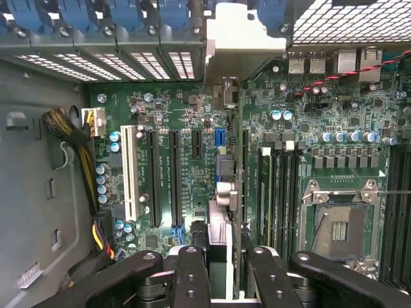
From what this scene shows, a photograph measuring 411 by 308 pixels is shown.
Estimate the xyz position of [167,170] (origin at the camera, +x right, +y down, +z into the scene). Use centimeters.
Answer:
(-3.4, 1.2, 23.6)

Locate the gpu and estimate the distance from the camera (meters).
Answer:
(233, 96), 0.123 meters

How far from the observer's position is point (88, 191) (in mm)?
230

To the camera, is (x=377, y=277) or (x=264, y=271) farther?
(x=377, y=277)

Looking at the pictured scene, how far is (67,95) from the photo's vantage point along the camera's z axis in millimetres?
201

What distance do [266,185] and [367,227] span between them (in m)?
0.117

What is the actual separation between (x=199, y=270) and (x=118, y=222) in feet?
0.537

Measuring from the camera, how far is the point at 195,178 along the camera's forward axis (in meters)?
0.237

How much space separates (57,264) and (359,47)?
0.280 metres

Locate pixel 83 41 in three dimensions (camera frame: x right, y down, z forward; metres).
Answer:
(-0.057, -0.054, 0.117)

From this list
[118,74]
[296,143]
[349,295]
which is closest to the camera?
[349,295]

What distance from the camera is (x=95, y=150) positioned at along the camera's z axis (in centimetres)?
23.4

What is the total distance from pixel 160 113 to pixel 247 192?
108 mm

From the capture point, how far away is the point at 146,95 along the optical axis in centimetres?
22.6

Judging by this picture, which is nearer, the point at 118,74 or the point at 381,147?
the point at 118,74

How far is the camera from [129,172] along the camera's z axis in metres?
0.225

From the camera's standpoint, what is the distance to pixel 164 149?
0.234 meters

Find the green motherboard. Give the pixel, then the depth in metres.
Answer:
(193,109), 0.229 metres

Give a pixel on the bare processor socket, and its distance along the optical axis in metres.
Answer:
[338,224], 0.244 metres

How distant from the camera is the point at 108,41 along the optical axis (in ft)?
0.385
